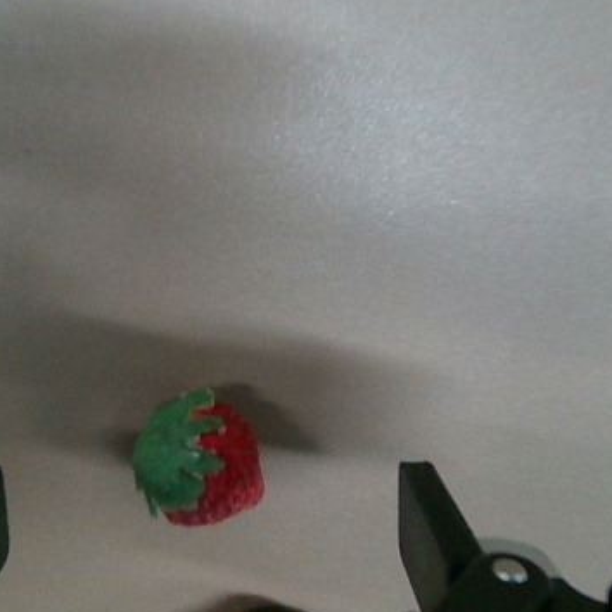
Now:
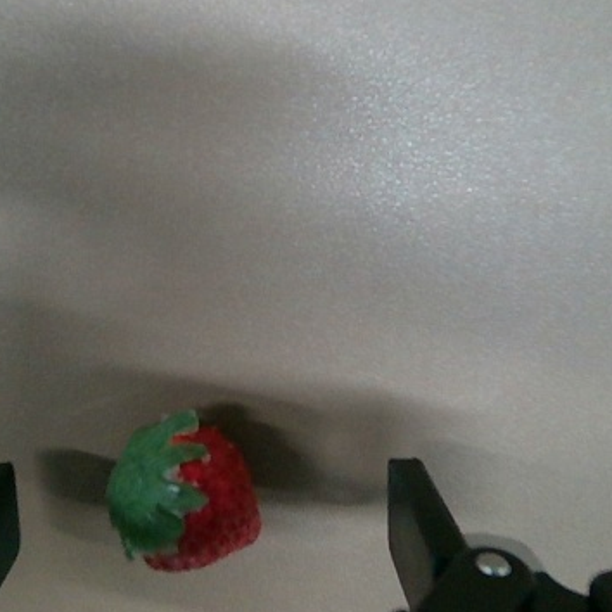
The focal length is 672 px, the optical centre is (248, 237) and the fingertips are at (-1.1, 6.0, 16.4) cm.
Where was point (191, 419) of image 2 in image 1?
[207, 395]
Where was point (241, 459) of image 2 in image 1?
[251, 429]
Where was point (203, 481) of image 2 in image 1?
[220, 449]
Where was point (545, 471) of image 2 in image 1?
[526, 443]
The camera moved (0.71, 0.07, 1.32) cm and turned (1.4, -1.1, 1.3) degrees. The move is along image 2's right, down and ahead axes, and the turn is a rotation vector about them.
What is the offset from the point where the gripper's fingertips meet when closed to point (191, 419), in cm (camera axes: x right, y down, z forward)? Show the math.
Match in image 1: (207, 395)
Lens distortion: small
Without the rotation = (207, 395) rotated by (-1.4, 1.1, -1.3) degrees = (224, 413)
Disparity in x = 224 - 191 = 33 px
Pixels from centre = 224 - 248 = -24 px
Depth = (focal length × move right - pixels from centre × move ahead) / disparity = (672 × 0.71 - (-24) × 1.32) / 33 = (477.12 - (-31.68)) / 33 = 508.8 / 33 = 15.4 cm
Right of the camera = (x - centre x) × depth / focal length = (191 - 248) × 15.4 / 672 = -1.3 cm
Down from the camera = (y - centre y) × depth / focal length = (419 - 237) × 15.4 / 672 = 4.2 cm
From the fingertips = (right, down, depth) - fingertips = (-1.3, 4.2, 15.4) - (-1.1, 6.0, 16.4) = (-0.2, -1.8, -1.0) cm
Is that point where the fingertips would close? no
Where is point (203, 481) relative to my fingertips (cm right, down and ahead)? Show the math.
Match in image 1: (220, 449)
Lens distortion: small
Without the rotation = (220, 449) rotated by (-1.4, 1.1, -1.3) degrees = (238, 468)
Disparity in x = 238 - 203 = 35 px
Pixels from centre = 238 - 248 = -10 px
Depth = (focal length × move right - pixels from centre × move ahead) / disparity = (672 × 0.71 - (-10) × 1.32) / 35 = (477.12 - (-13.2)) / 35 = 490.32 / 35 = 14.0 cm
Right of the camera = (x - centre x) × depth / focal length = (203 - 248) × 14.0 / 672 = -0.9 cm
Down from the camera = (y - centre y) × depth / focal length = (481 - 237) × 14.0 / 672 = 5.1 cm
From the fingertips = (right, down, depth) - fingertips = (-0.9, 5.1, 14.0) - (-1.1, 6.0, 16.4) = (0.2, -0.9, -2.4) cm
Is that point where the fingertips would close? maybe
